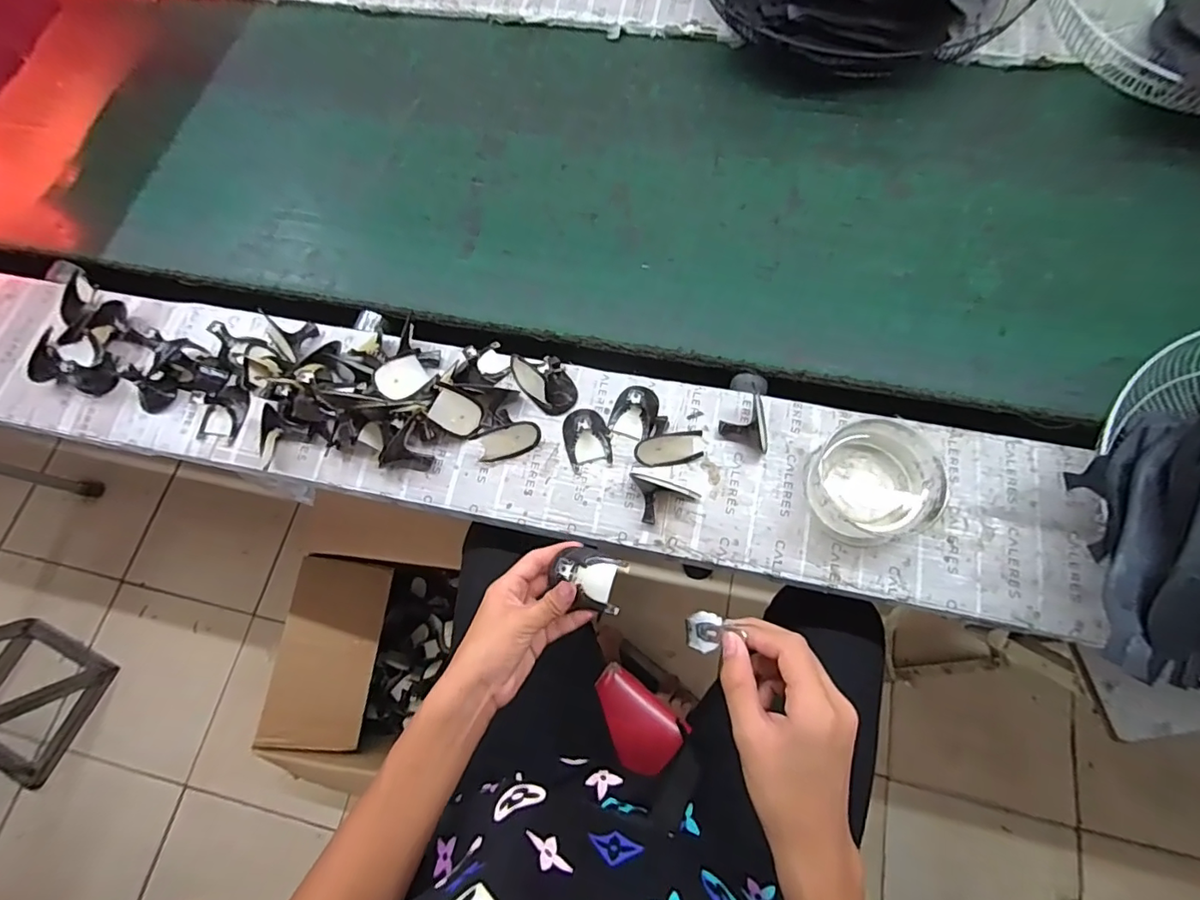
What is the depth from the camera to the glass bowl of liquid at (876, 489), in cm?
52.9
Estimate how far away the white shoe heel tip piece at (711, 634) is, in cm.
38.8
